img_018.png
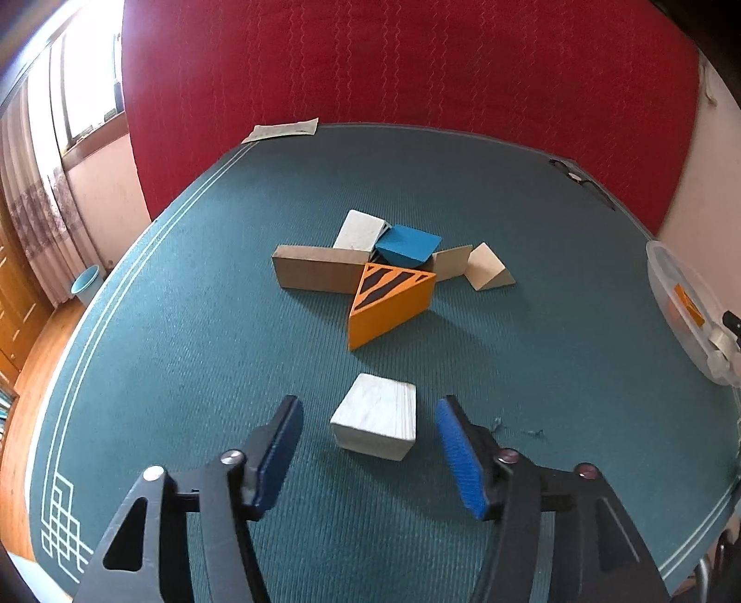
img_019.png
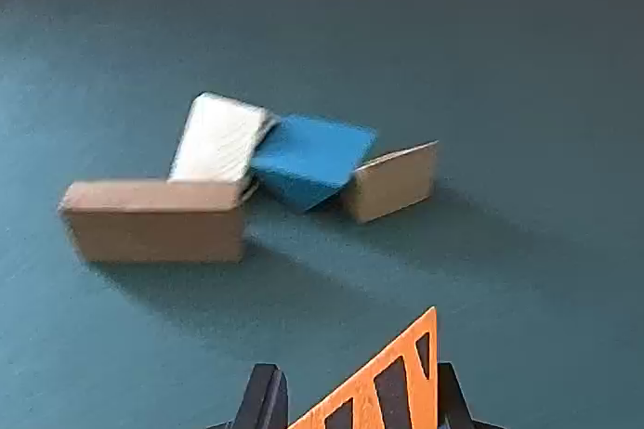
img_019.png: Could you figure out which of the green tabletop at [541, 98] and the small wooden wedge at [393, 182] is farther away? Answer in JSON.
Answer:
{"result": "green tabletop"}
